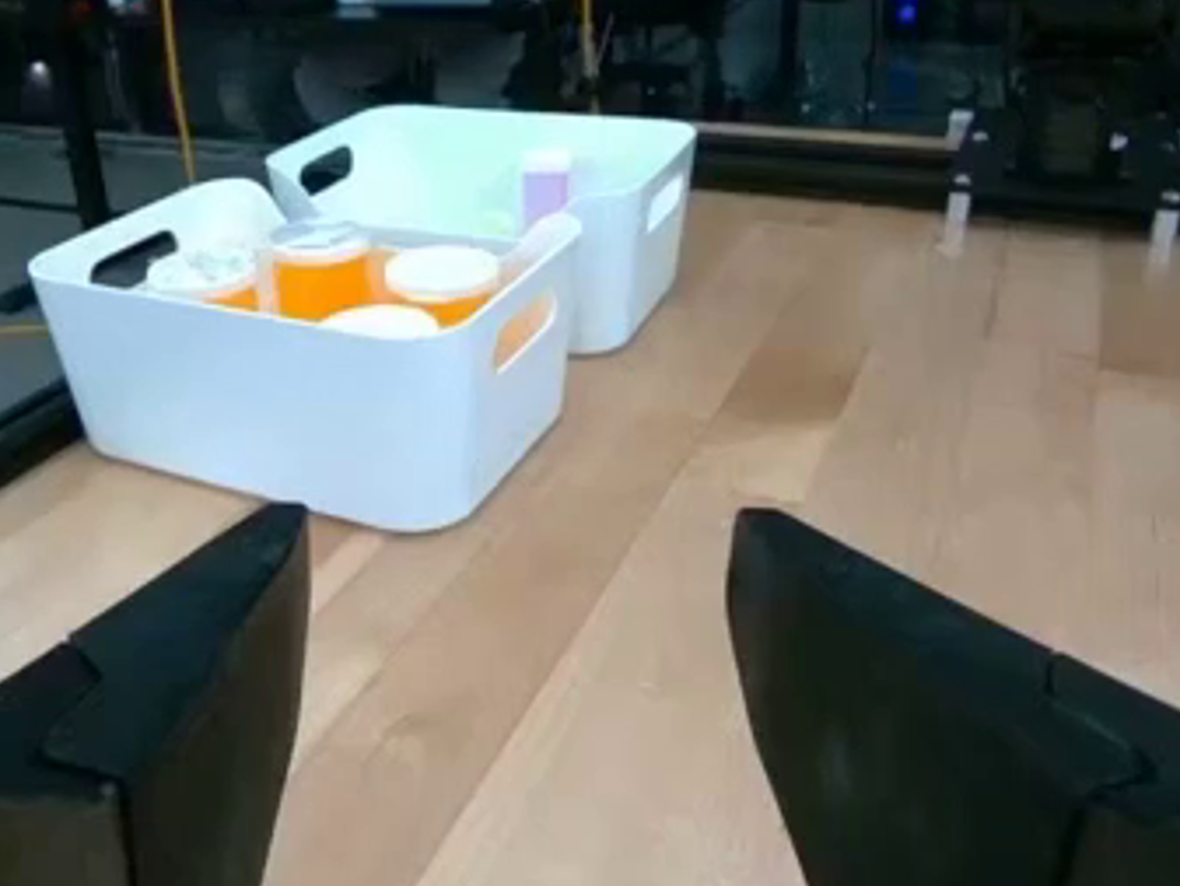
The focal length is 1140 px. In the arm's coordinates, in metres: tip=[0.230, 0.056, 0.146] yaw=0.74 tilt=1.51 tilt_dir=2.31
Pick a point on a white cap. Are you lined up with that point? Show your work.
White cap: pixel (432, 274)
Where the gripper would land, going straight down: below the picture
Gap right in the picture ≈ -0.010 m
Gap up in the picture ≈ 0.341 m
Picture right, in the arm's axes = (cos(yaw), sin(yaw)) = (cos(0.74), sin(0.74)) = (0.738, 0.674)
Picture up, in the arm's axes = (-sin(yaw), cos(yaw)) = (-0.674, 0.738)
Move = gap right × picture right + gap up × picture up = -0.010 × (0.738, 0.674) + 0.341 × (-0.674, 0.738) = (-0.237, 0.245) m
New position = tip + move = (0.230, 0.056) + (-0.237, 0.245) = (-0.007, 0.301) m
Length of the move = √((-0.237)² + 0.245²) = 0.341 m
Lined up (within 0.02 m)? 0.341 ≥ 0.02, so no
